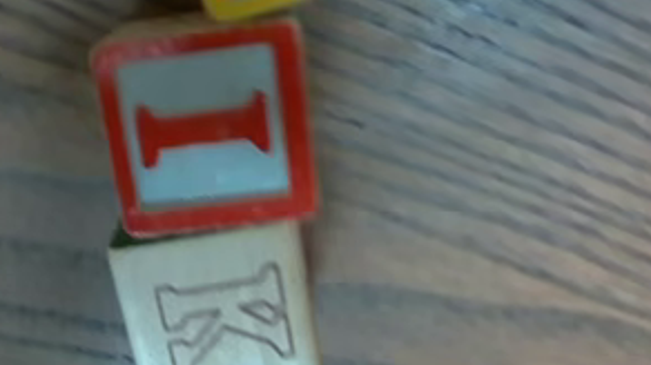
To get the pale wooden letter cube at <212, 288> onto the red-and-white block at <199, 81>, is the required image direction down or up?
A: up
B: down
A: up
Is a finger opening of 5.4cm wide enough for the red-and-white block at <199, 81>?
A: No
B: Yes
B: Yes
